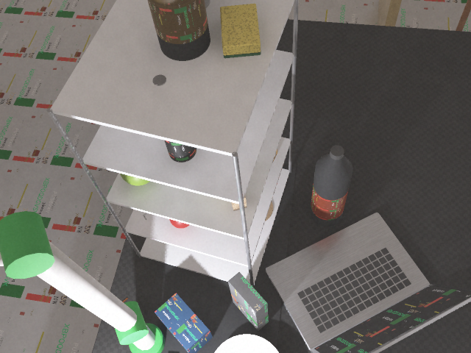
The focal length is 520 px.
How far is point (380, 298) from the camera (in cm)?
129.4
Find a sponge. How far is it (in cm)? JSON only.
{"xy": [240, 31], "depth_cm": 87.3}
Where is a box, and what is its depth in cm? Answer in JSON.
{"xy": [184, 323], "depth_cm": 123.0}
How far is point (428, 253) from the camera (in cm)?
136.0
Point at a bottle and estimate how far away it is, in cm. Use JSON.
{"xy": [330, 187], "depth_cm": 122.9}
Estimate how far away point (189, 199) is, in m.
1.11
